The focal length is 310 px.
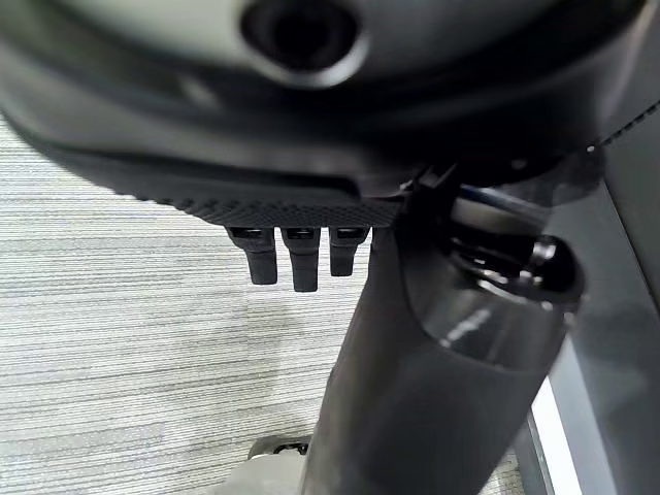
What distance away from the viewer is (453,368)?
6.2 cm

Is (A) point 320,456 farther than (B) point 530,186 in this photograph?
Yes

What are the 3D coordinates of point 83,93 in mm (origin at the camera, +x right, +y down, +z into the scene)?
(-40, -25, 47)

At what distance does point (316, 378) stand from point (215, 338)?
7.96 inches

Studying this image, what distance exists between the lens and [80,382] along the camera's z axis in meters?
0.49

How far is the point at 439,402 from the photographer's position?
66mm

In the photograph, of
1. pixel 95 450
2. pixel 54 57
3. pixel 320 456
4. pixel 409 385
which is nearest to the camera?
pixel 54 57

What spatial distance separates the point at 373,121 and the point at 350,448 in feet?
0.26

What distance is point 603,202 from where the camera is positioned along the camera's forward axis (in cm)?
67.9

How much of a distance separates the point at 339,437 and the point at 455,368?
46 mm

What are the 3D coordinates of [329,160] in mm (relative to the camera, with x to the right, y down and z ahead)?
(-3, -17, 53)

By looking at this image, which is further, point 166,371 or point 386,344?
point 166,371

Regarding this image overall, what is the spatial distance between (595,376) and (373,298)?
0.68 metres

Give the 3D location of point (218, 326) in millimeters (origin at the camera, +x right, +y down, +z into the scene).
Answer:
(-234, 123, 577)

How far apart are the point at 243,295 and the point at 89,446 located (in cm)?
31.8

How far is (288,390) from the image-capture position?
0.57 m

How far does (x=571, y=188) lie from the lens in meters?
0.06

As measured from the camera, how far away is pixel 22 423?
0.46 metres

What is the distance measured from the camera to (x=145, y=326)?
1.782 feet

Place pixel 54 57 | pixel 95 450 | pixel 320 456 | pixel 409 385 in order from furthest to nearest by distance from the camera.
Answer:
pixel 95 450 → pixel 320 456 → pixel 409 385 → pixel 54 57

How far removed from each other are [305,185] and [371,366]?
0.04 m

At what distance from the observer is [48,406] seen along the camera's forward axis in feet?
1.55

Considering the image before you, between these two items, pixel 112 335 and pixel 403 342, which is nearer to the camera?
pixel 403 342
